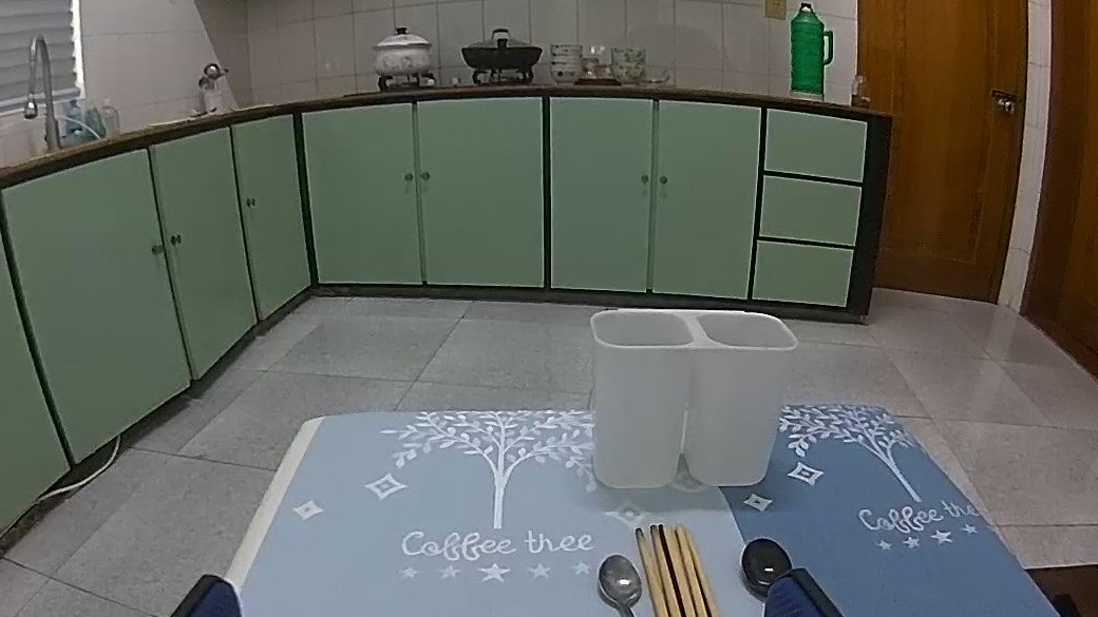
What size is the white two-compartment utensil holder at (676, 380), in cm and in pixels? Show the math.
Real size: about 13.3 cm
Edge pixels: (694, 310), (694, 477)
Size in the image = 477 - 310 = 167 px
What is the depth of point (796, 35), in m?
1.821
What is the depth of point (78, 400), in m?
1.343
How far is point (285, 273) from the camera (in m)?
2.299
